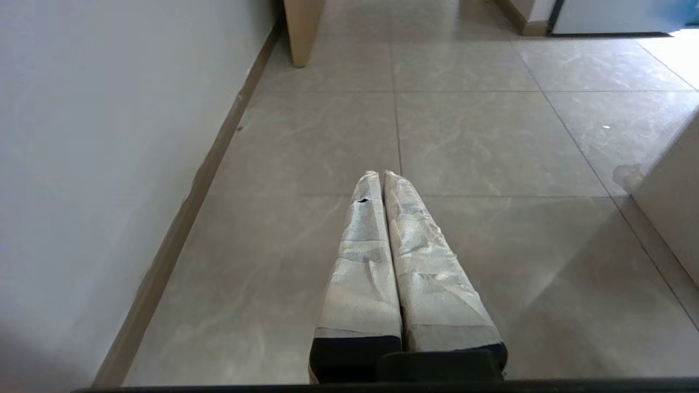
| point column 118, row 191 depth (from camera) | 715 mm |
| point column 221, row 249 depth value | 944 mm |
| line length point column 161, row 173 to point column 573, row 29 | 1997 mm |
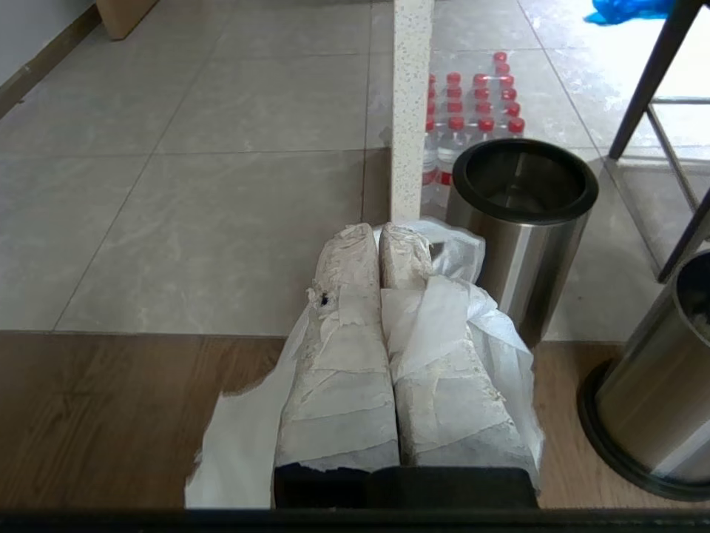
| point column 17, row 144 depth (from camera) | 1411 mm |
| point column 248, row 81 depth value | 1630 mm |
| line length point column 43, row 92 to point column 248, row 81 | 740 mm |
